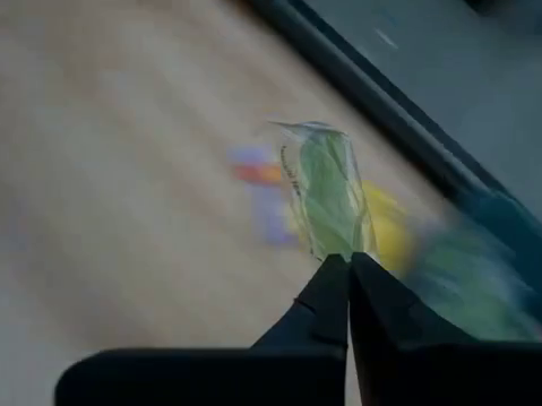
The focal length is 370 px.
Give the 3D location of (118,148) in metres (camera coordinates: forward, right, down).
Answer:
(0.271, -0.107, -0.039)

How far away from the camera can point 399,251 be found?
0.923 ft

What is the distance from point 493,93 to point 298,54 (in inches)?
66.83

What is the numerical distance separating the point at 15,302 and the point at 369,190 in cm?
24.8

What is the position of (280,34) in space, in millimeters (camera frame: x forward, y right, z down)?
(350, 9, -160)

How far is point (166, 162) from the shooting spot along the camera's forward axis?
275mm

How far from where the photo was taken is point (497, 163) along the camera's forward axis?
1478 mm

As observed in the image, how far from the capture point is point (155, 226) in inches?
10.06

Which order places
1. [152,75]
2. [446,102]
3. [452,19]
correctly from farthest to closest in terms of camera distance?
[452,19] → [446,102] → [152,75]

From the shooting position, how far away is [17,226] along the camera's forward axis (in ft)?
0.78

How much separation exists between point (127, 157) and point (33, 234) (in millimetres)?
75

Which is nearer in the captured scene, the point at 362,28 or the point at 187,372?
the point at 187,372

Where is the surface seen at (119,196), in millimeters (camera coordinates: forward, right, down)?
(258, -102, -5)

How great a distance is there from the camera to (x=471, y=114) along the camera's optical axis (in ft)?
5.09

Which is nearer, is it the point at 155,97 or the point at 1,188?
the point at 1,188

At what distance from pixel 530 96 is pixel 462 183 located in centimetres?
185.4

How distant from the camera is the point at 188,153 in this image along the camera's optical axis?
28.2cm

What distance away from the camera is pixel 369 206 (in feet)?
0.95

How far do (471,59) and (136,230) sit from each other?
193.5 centimetres

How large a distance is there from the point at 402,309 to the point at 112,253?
215 millimetres

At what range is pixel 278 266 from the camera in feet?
0.86

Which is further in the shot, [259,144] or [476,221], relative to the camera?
[259,144]

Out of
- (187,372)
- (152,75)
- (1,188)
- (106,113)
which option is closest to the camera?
(187,372)
